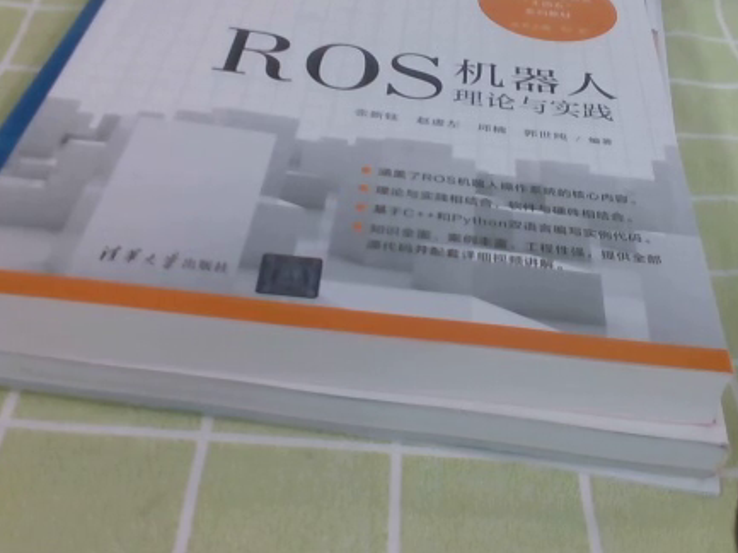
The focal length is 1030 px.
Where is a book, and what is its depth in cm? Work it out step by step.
Pixel: (392, 139)
Edge pixels: (12, 110), (693, 212)
Size in the image = √((693 − 12)² + (212 − 110)²) = 689 px
True size ≈ 20.1 cm
Distance = focal length × true size ÷ size in the image = 1030 × 20.1 ÷ 689 = 30.0 cm
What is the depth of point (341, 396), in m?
0.250
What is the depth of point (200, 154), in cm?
28.9
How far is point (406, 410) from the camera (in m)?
0.250
